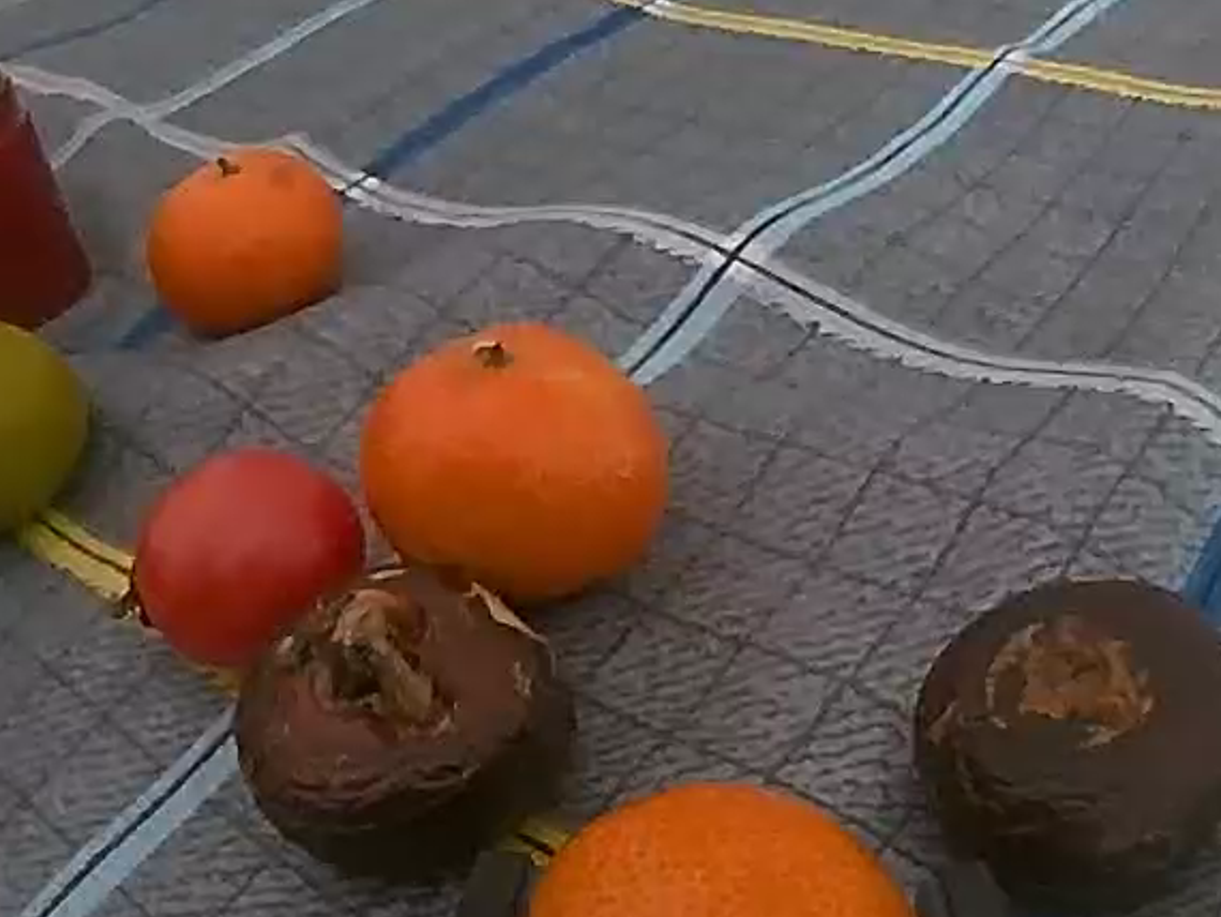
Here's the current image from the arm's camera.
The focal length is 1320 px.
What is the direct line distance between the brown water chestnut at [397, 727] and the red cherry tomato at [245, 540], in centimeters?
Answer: 3.9 cm.
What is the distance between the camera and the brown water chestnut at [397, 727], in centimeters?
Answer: 14.1 cm.
